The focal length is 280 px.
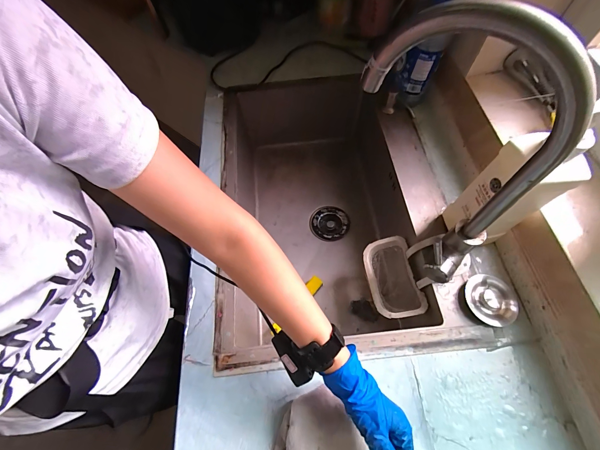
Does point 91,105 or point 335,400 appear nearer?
point 91,105

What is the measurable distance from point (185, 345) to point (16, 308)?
1.045 feet

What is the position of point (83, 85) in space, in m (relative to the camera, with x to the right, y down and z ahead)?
(-0.133, -0.086, 0.171)

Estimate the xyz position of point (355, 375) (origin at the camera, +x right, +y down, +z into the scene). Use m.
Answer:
(0.064, 0.174, 0.320)

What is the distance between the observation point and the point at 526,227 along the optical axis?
448mm

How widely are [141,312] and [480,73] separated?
2.396 ft

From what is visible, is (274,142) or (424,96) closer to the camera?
(424,96)

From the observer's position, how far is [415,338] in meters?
0.452

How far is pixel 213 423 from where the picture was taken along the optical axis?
1.369 ft

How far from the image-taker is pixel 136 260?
39.6 cm

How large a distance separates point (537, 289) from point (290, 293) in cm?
41.5

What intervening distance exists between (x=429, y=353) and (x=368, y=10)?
0.814 m

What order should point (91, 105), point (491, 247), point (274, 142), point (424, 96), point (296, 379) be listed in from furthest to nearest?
point (274, 142) → point (424, 96) → point (491, 247) → point (296, 379) → point (91, 105)

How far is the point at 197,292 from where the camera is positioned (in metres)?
0.510

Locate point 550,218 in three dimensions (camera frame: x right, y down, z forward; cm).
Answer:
(37.1, -0.9, 41.3)

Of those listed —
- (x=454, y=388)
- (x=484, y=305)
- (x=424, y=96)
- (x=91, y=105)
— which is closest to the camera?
(x=91, y=105)

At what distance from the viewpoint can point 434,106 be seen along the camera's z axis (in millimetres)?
636

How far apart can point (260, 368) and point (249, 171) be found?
22.57 inches

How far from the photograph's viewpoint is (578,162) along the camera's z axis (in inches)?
13.17

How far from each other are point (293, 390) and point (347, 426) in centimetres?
9.0

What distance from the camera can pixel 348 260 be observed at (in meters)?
0.723

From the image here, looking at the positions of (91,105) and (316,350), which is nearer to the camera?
(91,105)

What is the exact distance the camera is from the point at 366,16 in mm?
738
